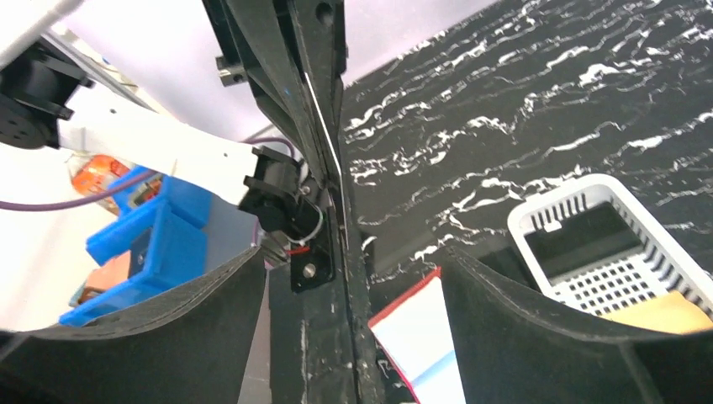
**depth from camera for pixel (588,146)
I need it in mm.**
About 413 mm.

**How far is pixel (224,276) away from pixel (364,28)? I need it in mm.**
About 645 mm.

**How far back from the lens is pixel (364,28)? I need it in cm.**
About 65.1 cm.

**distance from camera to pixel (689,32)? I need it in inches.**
About 16.7 in.

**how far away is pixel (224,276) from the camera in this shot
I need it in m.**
About 0.105 m.

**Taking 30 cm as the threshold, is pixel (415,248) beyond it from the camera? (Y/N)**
Y.

